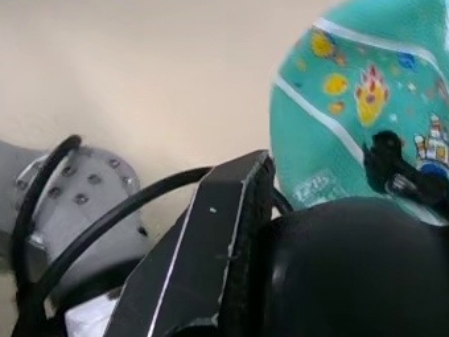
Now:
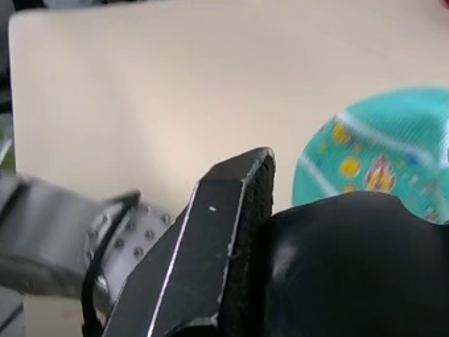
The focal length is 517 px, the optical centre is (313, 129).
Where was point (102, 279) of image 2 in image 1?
[37, 237]
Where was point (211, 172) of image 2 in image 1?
on the gripper
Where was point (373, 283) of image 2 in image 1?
on the gripper
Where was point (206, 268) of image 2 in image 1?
on the gripper
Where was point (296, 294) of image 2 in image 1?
on the gripper
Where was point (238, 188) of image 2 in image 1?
on the gripper
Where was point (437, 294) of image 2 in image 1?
on the gripper
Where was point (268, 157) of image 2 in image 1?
on the gripper
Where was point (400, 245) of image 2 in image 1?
on the gripper
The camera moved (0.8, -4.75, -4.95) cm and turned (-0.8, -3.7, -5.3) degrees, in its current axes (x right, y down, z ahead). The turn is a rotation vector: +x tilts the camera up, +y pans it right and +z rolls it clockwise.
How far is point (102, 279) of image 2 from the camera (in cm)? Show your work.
Same point in image 1: (37, 237)
Lens distortion: small
With the camera's turn undone = (37, 237) rotated by (0.8, 3.7, 5.3) degrees = (71, 203)
Disparity in y = 203 - 279 = -76 px
Pixels from centre = 203 - 129 = 74 px
Depth = (focal length · move down - pixels from centre · move ahead) / disparity = (517 · (-4.75) - 74 · (-4.95)) / (-76) = (-2455.75 - (-366.3)) / (-76) = -2089.45 / (-76) = 27.5 cm
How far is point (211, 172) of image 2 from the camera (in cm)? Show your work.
Same point in image 1: it moves with the camera, so can't triangulate
Depth by eye ≈ 8.2 cm
